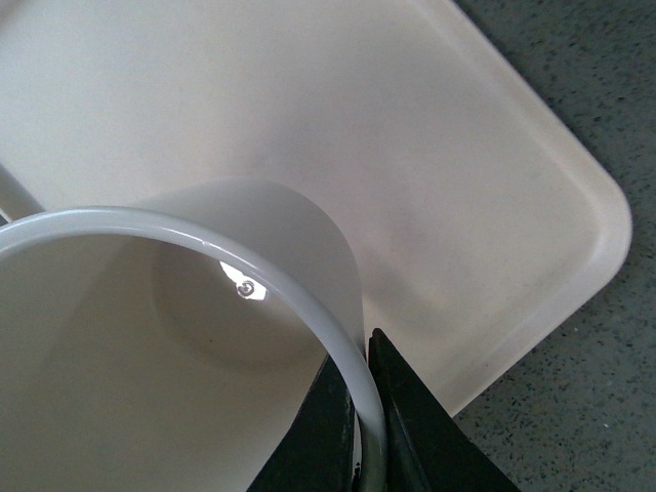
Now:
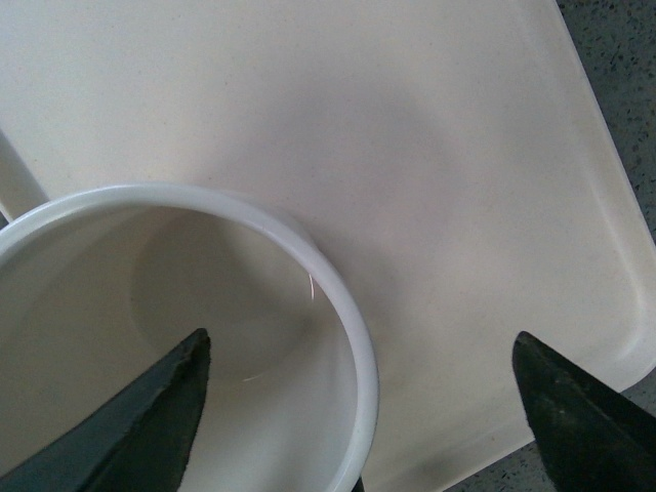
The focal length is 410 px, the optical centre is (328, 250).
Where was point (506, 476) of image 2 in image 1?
[517, 402]
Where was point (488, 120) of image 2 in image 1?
[397, 81]
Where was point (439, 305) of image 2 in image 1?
[400, 252]
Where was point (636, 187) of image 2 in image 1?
[556, 102]
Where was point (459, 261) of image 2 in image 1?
[407, 208]
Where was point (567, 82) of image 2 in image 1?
[458, 30]
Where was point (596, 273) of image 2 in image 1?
[542, 188]
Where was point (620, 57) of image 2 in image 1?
out of view
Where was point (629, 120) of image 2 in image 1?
[529, 45]
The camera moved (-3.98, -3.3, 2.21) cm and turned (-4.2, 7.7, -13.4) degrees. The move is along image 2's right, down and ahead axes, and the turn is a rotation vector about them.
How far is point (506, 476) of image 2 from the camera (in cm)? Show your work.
Same point in image 1: (517, 402)
Lens distortion: small
Without the rotation = (517, 402) rotated by (4.2, -7.7, 13.4) degrees = (417, 393)
Parallax in x = 417 - 506 = -89 px
Pixels from centre = 417 - 328 = 89 px
Depth = (focal length * move right - pixels from centre * move ahead) / parallax = (410 * (-3.98) - 89 * 2.21) / (-89) = (-1631.8 - 196.69) / (-89) = -1828.49 / (-89) = 20.5 cm
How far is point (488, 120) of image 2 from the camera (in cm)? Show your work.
Same point in image 1: (397, 81)
Lens distortion: small
Without the rotation = (397, 81) rotated by (4.2, -7.7, 13.4) degrees = (384, 63)
Parallax in x = 384 - 488 = -104 px
Pixels from centre = 384 - 328 = 56 px
Depth = (focal length * move right - pixels from centre * move ahead) / parallax = (410 * (-3.98) - 56 * 2.21) / (-104) = (-1631.8 - 123.76) / (-104) = -1755.56 / (-104) = 16.9 cm
